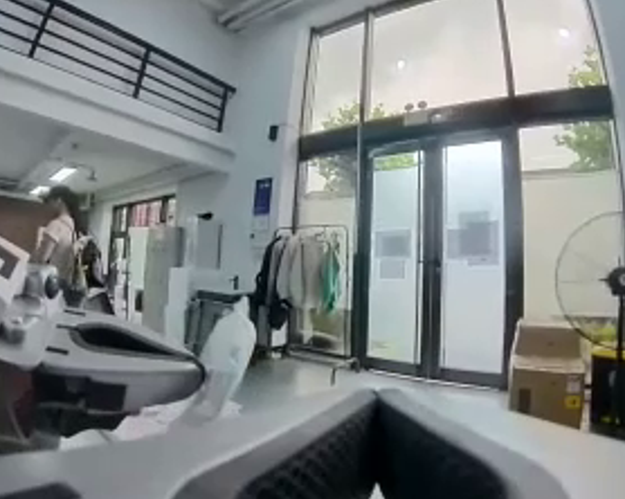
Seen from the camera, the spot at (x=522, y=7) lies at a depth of 8.9 feet.
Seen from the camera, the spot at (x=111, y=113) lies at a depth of 11.7 feet.
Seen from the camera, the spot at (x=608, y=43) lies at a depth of 6.6 feet.
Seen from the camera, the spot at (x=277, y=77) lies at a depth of 14.7 feet.
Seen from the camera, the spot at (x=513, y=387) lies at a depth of 6.4 feet.
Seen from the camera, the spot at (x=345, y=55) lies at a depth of 13.7 feet.
